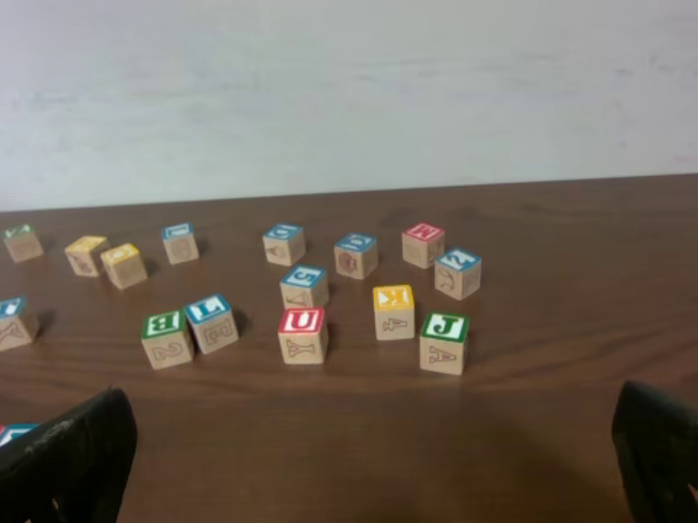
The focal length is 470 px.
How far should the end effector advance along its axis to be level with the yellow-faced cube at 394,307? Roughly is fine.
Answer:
23 cm more.
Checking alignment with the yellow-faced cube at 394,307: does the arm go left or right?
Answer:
Pretty sure it's right.
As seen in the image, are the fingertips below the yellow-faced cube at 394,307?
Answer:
Yes.
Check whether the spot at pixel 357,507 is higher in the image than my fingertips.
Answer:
No.
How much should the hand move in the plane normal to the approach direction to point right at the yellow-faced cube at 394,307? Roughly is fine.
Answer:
Go 2 cm right and 11 cm down.
